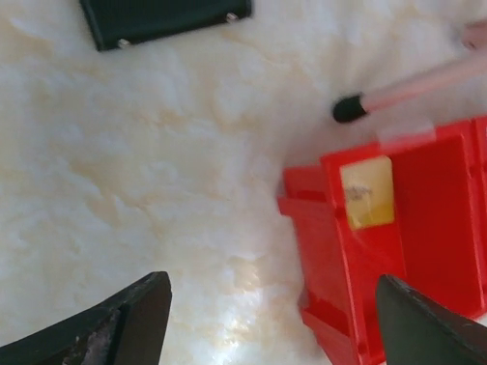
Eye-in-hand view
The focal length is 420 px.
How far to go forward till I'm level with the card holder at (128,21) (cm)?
Something like 17.6 centimetres.
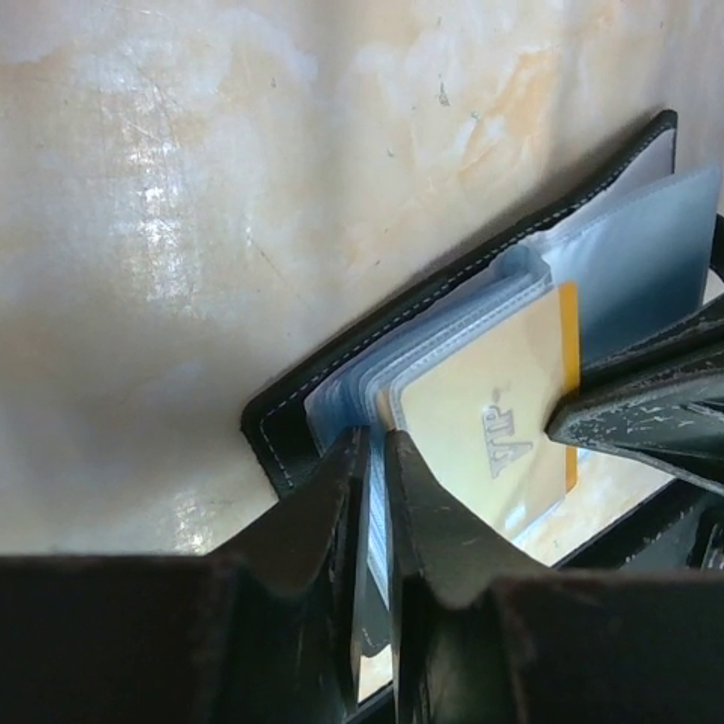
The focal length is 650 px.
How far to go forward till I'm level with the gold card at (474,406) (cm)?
Something like 1.3 centimetres.
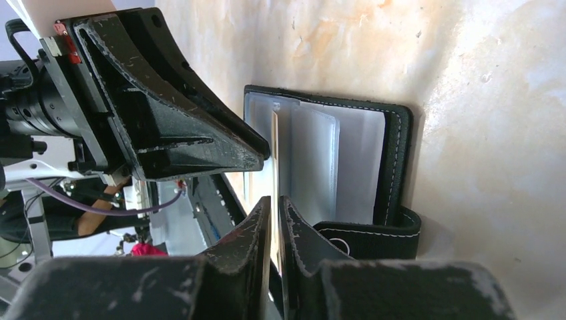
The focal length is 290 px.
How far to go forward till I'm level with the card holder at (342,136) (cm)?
Something like 1.5 centimetres.
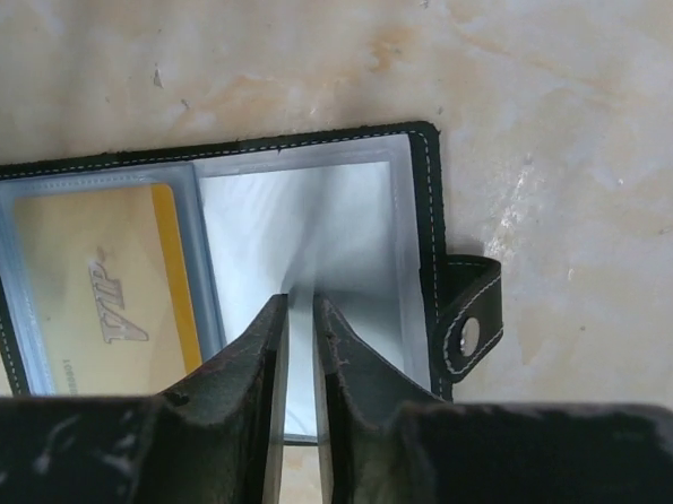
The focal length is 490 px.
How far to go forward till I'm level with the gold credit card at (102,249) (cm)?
Something like 1.7 centimetres.
